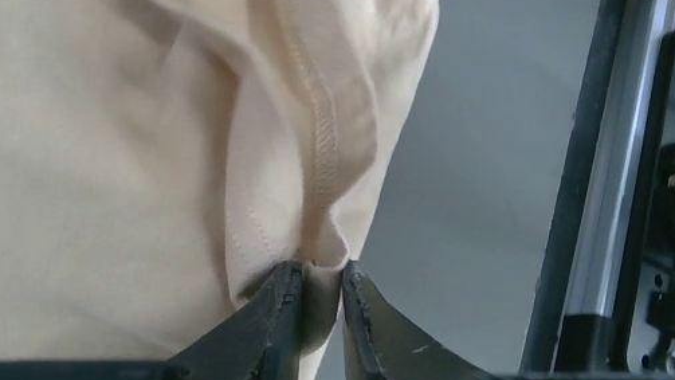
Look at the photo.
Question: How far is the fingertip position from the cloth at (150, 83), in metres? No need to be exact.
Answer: 0.08 m.

